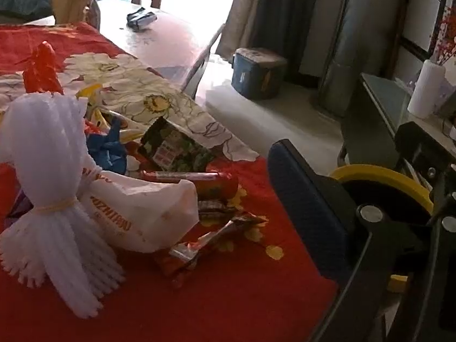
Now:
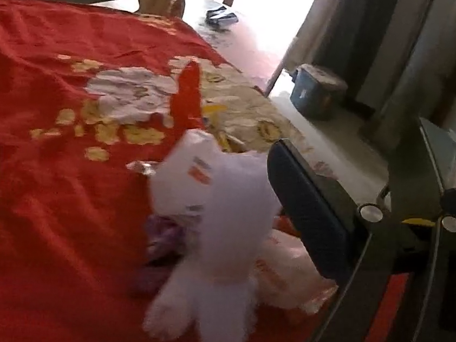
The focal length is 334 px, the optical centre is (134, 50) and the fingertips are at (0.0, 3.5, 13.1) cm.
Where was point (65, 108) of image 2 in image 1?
out of view
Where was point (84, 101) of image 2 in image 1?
out of view
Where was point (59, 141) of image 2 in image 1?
out of view
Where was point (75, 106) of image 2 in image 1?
out of view
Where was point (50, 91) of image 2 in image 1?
out of view
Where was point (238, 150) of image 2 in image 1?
[117, 123]
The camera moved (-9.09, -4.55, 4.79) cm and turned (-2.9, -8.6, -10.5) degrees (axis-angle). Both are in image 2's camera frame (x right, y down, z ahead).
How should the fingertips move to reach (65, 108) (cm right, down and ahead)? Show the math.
Match in image 1: out of view, so can't triangulate
Depth by eye ≈ 34.3 cm
Right of the camera ≈ -7.3 cm
Down from the camera ≈ 6.1 cm
Offset = (right, down, depth) - fingertips = (-7.3, 6.1, 34.3) - (0.0, 3.5, 13.1) = (-7.3, 2.6, 21.2) cm
Is that point where the fingertips would close? no
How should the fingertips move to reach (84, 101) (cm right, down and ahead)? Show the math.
Match in image 1: out of view, so can't triangulate
Depth by eye ≈ 36.3 cm
Right of the camera ≈ -5.5 cm
Down from the camera ≈ 5.7 cm
Offset = (right, down, depth) - fingertips = (-5.5, 5.7, 36.3) - (0.0, 3.5, 13.1) = (-5.5, 2.2, 23.2) cm
Is that point where the fingertips would close? no
